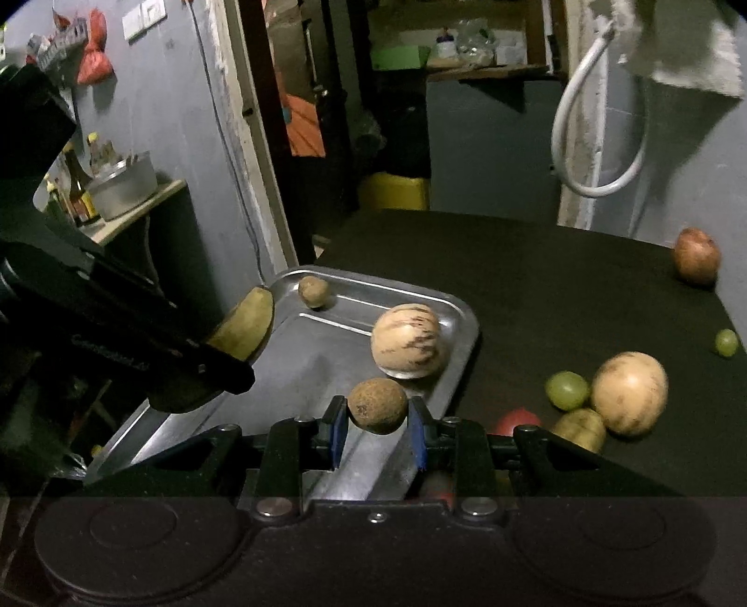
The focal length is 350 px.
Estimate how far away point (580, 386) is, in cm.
19.5
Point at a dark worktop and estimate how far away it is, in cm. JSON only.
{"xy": [537, 289], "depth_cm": 30.0}
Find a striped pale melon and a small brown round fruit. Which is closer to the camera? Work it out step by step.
Striped pale melon: at (406, 340), depth ≈ 21.1 cm
Small brown round fruit: at (377, 405), depth ≈ 13.5 cm
Depths: 13.5 < 21.1
Closer to the camera: small brown round fruit
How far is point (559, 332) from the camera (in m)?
0.258
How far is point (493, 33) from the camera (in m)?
1.248
